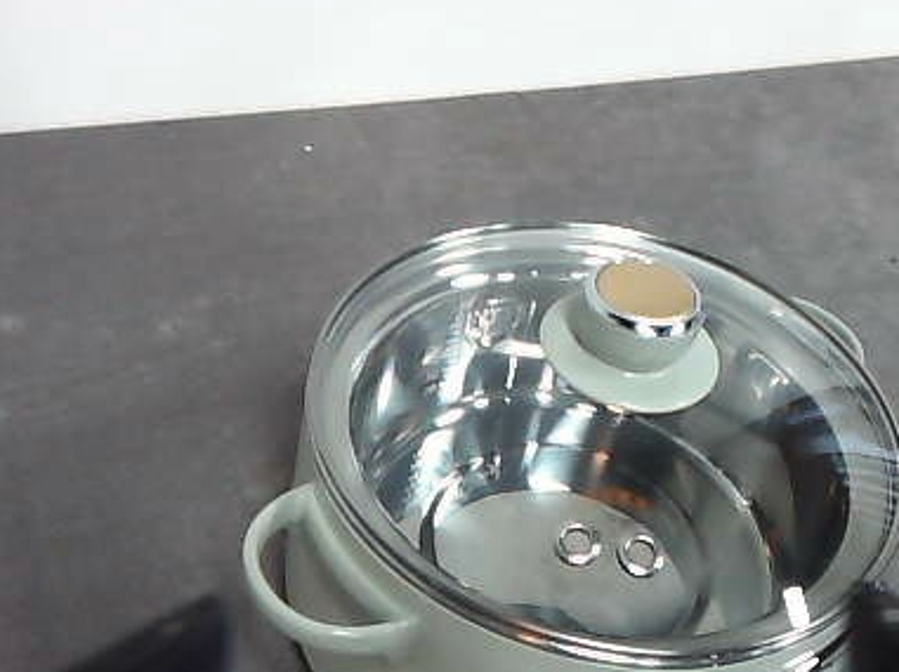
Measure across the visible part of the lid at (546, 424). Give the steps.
Physical size ≈ 23.4 cm
Edges: (317, 344), (892, 545)
Apparent size = √((892 - 317)² + (545 - 344)²) = 609 px
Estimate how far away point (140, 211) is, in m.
0.687
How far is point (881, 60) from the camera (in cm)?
108.5
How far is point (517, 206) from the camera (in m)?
0.769
